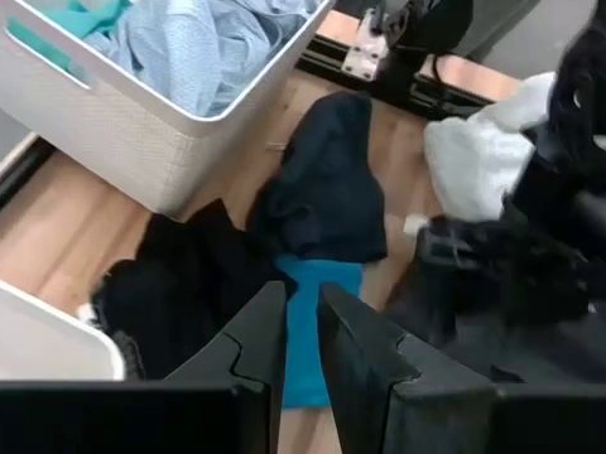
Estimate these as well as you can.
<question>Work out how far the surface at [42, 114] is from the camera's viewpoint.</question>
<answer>About 39.4 cm</answer>
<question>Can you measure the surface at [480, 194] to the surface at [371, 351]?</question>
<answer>About 52.5 cm</answer>
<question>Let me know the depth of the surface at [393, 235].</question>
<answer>About 53.6 cm</answer>
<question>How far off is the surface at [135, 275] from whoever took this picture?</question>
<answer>About 37.7 cm</answer>
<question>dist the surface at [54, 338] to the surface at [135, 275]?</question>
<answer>About 16.5 cm</answer>
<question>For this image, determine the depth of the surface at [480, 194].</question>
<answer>About 54.5 cm</answer>
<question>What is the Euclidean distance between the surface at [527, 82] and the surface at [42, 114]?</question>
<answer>About 61.1 cm</answer>
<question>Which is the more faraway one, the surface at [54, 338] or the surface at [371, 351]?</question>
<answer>The surface at [54, 338]</answer>
